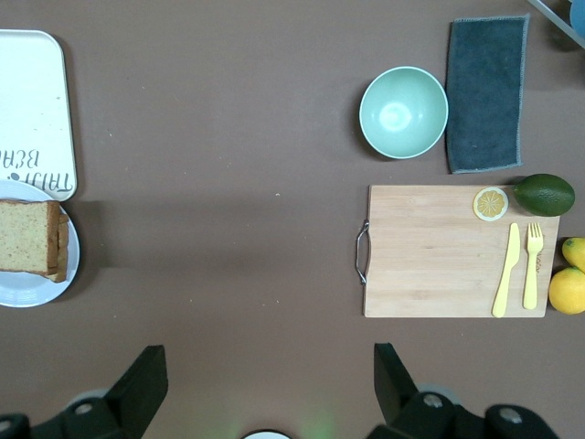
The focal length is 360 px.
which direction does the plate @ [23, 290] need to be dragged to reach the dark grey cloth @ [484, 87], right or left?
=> Right
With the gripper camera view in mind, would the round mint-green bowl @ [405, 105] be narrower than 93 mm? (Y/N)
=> N
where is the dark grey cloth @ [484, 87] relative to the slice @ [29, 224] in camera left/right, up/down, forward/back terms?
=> 713 mm right; 221 mm up; 27 mm forward
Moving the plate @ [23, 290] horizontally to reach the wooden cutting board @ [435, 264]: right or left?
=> Right
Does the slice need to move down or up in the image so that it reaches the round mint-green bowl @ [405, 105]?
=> Up
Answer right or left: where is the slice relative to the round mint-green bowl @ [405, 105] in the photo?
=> Left
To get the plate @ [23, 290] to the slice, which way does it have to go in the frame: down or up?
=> Up
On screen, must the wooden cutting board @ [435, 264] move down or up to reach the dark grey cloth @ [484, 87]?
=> Up
